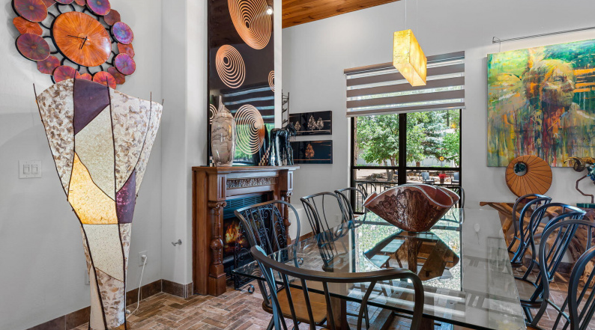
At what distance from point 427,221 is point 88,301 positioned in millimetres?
2418

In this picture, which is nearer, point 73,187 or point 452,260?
point 452,260

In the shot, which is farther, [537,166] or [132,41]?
[537,166]

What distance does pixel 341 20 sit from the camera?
4560 millimetres

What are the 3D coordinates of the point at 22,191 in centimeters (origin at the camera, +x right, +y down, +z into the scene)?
(-170, 16, 200)

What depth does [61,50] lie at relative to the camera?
2.16m

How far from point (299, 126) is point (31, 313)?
3635 mm

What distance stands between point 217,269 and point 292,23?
12.4 ft

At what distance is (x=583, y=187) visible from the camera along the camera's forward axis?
3205 mm

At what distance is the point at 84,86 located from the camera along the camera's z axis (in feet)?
5.83

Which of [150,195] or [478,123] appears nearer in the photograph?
[150,195]

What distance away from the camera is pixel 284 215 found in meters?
3.58

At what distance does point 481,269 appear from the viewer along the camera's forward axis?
4.52 ft

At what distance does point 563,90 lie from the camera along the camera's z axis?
3265 millimetres

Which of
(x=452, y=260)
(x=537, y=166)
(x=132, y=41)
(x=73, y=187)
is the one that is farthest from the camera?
(x=537, y=166)

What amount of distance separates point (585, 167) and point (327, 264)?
320 cm

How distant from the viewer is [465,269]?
137 cm

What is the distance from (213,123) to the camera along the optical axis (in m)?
2.81

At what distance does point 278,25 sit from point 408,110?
192cm

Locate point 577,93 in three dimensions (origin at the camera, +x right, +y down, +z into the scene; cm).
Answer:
(280, -71, 321)

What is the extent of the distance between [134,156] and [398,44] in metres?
1.78

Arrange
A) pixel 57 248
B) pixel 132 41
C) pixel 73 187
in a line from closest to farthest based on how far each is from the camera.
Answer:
pixel 73 187 → pixel 57 248 → pixel 132 41

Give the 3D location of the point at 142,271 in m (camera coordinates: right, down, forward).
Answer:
(-1.29, 0.89, 2.67)
